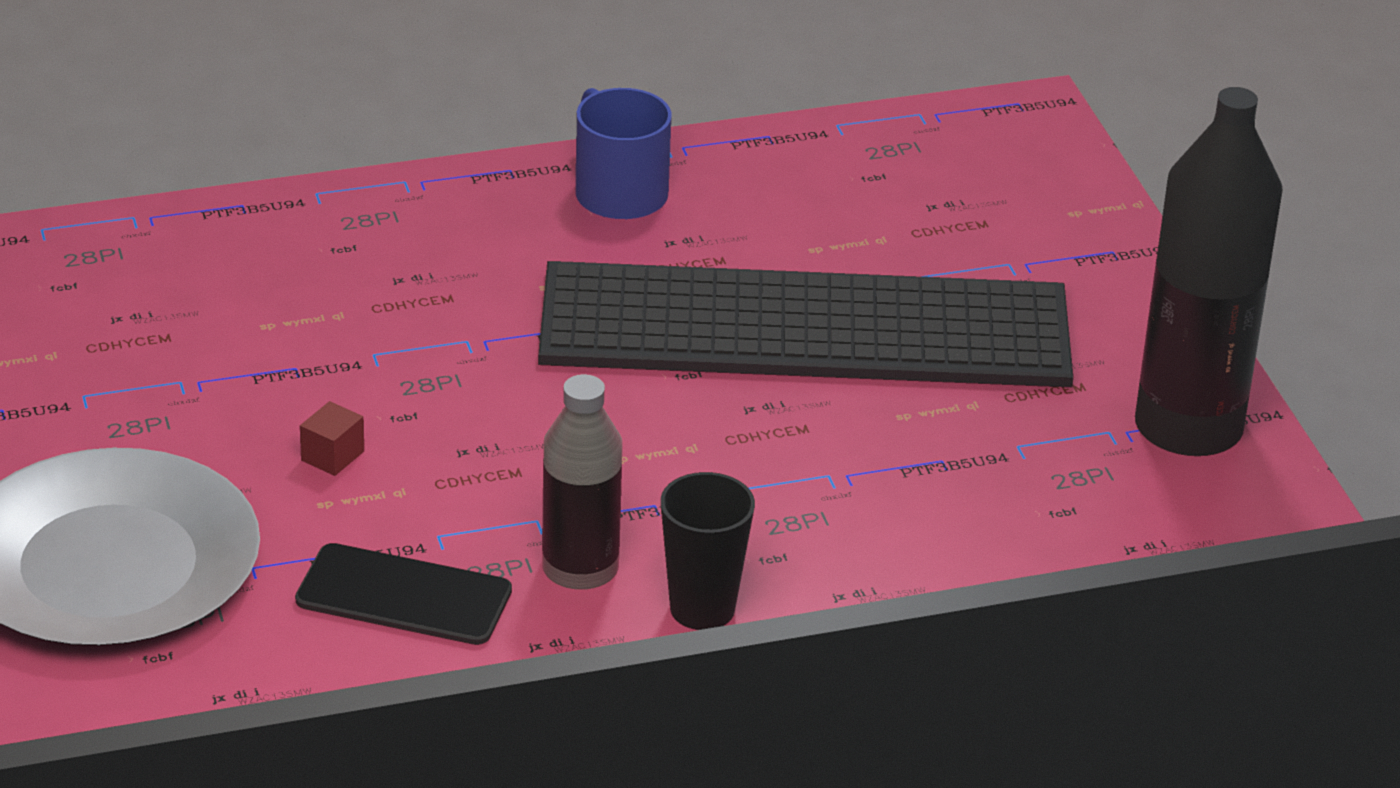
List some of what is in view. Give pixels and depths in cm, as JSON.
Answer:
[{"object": "plate", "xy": [119, 545], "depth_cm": 277.8}, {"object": "keyboard", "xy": [805, 324], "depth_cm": 301.4}]

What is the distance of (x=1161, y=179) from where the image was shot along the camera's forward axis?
191.85 inches

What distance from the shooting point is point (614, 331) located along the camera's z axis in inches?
117.79

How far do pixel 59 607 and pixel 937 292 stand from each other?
78.9 cm

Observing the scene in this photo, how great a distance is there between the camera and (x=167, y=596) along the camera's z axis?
273.4 cm

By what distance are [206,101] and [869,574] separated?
2351 mm

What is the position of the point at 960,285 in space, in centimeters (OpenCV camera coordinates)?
(21.7, -9.0, 306.0)

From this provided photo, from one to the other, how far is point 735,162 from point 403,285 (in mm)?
341

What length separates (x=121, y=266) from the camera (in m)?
3.067

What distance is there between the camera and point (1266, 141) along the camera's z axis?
4.954 m

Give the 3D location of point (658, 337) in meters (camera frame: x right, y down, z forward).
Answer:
(-0.034, -0.046, 2.988)

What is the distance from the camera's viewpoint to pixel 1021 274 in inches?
122.22

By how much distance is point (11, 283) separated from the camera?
119.79 inches

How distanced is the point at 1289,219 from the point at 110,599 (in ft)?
7.998

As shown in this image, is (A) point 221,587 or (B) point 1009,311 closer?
(A) point 221,587

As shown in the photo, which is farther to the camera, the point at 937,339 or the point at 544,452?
the point at 937,339

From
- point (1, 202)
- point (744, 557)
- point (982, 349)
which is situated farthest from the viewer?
point (1, 202)

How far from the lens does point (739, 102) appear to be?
498.3 cm
